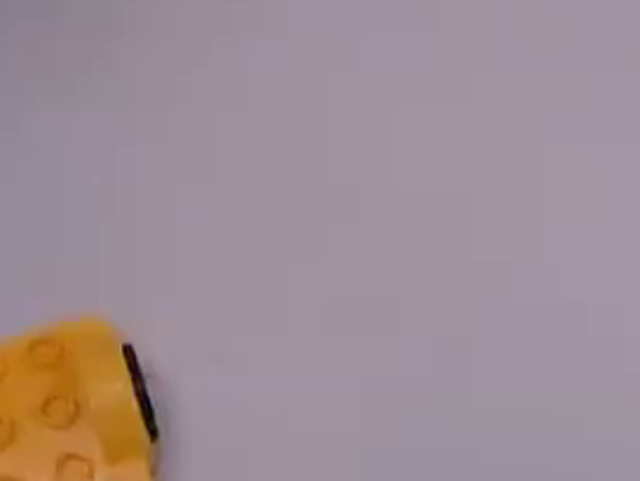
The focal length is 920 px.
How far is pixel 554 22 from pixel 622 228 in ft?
0.286

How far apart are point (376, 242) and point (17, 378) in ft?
0.368

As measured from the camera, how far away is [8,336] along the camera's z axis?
271 millimetres

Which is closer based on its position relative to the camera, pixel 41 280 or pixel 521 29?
pixel 41 280

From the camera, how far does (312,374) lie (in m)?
0.272

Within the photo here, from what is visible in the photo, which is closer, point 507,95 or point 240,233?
point 240,233

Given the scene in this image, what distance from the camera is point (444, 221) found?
11.68 inches

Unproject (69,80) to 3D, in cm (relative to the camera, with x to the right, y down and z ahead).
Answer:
(-8.4, -5.4, 31.0)

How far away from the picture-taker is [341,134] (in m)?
0.308

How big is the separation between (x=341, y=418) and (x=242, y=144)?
9.5cm

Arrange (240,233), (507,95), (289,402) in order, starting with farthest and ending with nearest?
(507,95) > (240,233) > (289,402)

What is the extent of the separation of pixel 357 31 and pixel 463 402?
137mm

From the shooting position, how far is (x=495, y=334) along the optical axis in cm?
28.1

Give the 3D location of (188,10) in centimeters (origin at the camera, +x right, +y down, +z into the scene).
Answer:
(-4.7, -8.2, 32.6)

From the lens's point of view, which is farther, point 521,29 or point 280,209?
point 521,29

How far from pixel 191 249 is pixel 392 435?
82 millimetres

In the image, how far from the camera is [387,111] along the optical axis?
314 mm

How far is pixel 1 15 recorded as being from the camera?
0.320m

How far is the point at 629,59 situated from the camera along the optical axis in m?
0.332

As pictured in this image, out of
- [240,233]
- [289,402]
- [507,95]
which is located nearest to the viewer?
[289,402]

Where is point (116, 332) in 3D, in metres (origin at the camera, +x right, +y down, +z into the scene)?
(-0.059, 0.026, 0.273)

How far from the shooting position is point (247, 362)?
272 mm

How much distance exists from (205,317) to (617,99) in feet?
0.543
